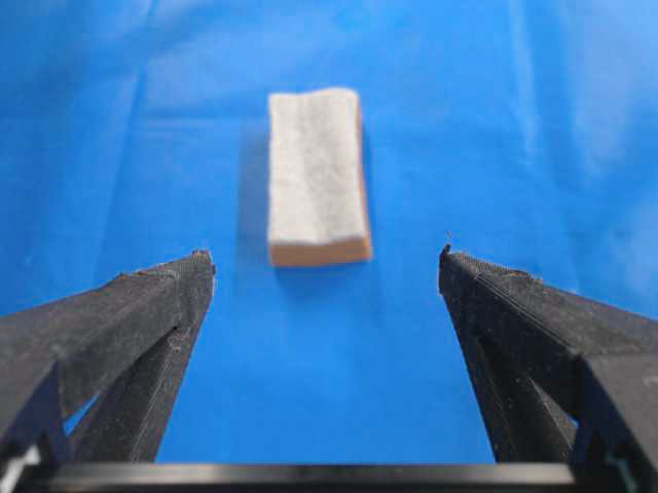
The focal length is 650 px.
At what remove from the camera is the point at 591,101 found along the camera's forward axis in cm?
42.2

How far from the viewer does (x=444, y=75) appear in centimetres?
44.6

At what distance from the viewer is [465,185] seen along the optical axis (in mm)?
401

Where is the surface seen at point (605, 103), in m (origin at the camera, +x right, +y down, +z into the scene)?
(0.185, -0.090, 0.420)

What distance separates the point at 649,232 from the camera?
0.370 metres

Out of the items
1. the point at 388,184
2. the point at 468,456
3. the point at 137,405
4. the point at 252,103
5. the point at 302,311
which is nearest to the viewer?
the point at 137,405

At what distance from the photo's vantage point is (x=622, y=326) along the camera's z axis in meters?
0.103

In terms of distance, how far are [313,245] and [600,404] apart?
0.280m

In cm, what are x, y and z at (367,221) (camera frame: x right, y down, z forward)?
(3.0, -1.2, 39.4)

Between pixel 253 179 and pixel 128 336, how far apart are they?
311 mm

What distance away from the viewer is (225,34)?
0.486 m

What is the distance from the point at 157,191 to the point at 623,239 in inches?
11.14

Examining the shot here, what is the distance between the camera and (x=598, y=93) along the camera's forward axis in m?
0.424

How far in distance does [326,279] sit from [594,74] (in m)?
0.230

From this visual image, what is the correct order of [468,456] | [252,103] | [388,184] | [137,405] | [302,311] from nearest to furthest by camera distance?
[137,405]
[468,456]
[302,311]
[388,184]
[252,103]

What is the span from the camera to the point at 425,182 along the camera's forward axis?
1.330ft

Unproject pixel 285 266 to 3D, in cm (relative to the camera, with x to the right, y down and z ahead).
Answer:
(-1.9, 1.4, 38.6)

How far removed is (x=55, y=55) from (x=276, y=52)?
0.554 ft

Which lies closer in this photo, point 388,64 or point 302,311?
point 302,311

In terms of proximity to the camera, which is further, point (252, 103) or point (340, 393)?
point (252, 103)

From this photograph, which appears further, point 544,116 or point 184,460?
point 544,116

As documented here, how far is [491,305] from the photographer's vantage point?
0.125 meters

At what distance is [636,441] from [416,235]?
0.304 meters
